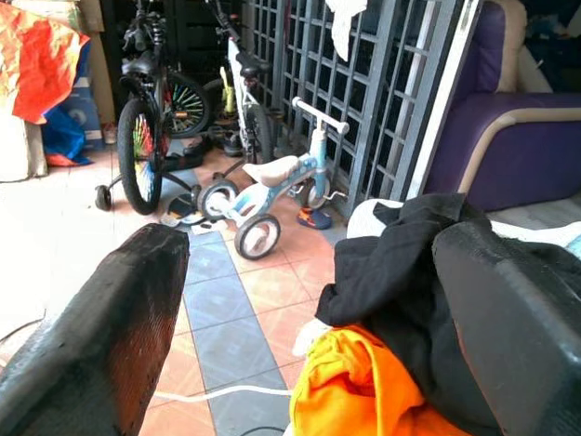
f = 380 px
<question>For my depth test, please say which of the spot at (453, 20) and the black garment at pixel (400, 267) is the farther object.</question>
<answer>spot at (453, 20)</answer>
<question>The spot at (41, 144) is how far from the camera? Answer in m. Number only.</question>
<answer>1.67</answer>
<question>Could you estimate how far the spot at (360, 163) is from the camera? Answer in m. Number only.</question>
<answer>1.41</answer>
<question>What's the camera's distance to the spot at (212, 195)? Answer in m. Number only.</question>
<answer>1.44</answer>
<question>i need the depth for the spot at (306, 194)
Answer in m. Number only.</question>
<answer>1.55</answer>
